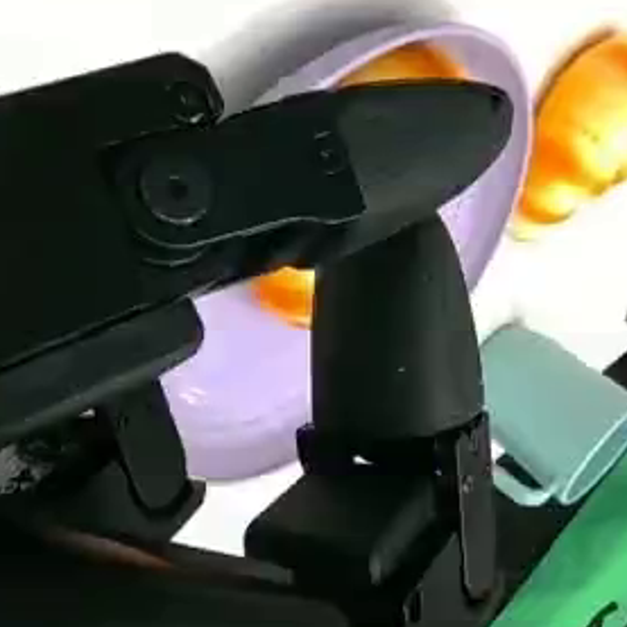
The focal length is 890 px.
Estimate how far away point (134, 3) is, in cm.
22.3
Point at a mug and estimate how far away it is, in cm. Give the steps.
Pixel: (553, 424)
Opposite edges: (513, 457), (579, 360)
Size in the image = √((579 - 513)² + (457 - 360)²) = 117 px
Real size ≈ 7.2 cm
Depth = focal length · real size / size in the image = 890 · 7.2 / 117 = 54.8 cm
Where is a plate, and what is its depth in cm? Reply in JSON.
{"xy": [222, 424], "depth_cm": 35.9}
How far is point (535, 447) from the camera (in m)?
0.528
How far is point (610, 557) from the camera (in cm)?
103.5
